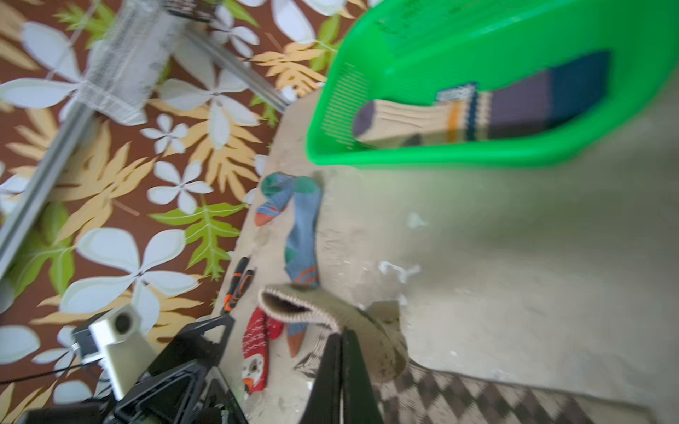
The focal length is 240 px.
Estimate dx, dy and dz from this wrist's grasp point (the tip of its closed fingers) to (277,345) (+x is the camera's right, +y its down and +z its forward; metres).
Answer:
(-0.110, 0.177, 0.340)

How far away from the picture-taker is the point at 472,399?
21.9 centimetres

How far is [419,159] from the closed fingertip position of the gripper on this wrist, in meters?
0.185

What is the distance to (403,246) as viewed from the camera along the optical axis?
32.0 cm

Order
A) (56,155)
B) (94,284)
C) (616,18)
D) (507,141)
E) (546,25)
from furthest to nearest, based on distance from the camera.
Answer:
(94,284)
(56,155)
(546,25)
(616,18)
(507,141)

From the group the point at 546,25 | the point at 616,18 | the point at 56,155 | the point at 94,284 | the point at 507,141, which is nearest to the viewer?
the point at 507,141

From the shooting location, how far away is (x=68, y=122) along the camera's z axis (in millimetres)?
484

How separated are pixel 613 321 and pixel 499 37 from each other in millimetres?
321

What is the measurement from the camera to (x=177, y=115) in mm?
640

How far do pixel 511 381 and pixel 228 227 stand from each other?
734 mm

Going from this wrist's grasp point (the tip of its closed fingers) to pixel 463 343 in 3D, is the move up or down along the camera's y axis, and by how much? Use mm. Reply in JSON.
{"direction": "down", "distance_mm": 73}

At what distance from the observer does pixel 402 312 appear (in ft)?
0.954

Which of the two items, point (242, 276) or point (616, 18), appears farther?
point (242, 276)

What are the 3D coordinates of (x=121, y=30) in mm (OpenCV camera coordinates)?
(-429, -334, 470)

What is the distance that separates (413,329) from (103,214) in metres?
0.697

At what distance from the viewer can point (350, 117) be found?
1.425ft

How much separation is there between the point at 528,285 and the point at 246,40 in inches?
30.13

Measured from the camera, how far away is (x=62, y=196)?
50.4cm

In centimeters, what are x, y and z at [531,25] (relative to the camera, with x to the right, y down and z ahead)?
(23.6, -21.1, 29.0)

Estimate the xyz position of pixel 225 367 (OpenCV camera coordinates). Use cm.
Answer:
(-25.1, 32.7, 53.4)

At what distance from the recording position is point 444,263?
27.7 cm

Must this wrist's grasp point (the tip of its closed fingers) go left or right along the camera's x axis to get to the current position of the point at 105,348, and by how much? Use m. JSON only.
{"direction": "left", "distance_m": 0.241}

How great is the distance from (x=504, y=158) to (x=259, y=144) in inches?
29.53

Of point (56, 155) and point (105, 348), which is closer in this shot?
point (105, 348)

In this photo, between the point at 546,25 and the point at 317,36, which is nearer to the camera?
the point at 546,25

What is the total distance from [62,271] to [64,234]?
0.075 metres

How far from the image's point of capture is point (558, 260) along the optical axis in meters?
0.209
